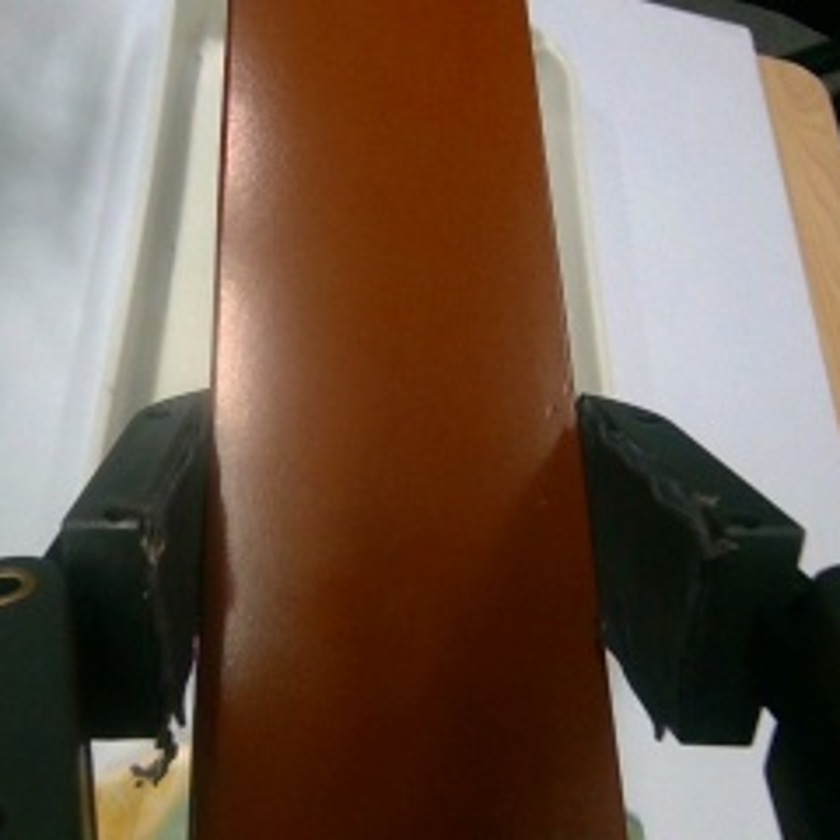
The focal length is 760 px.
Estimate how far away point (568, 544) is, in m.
0.08
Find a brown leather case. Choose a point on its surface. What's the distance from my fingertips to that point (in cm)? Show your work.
Where the fingertips would meet: pixel (377, 463), depth ≈ 11.2 cm
Brown leather case: pixel (404, 712), depth ≈ 7.8 cm
Forward = object depth - fingertip depth = 7.8 - 11.2 = -3.4 cm
Right of the fingertips ≈ 0.0 cm
Down from the fingertips ≈ 2.3 cm
Total distance = √(forward² + right² + down²) = √((-3.4)² + 0.0² + 2.3²) = 4.1 cm
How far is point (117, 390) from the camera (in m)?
0.28
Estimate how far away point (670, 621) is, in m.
0.07
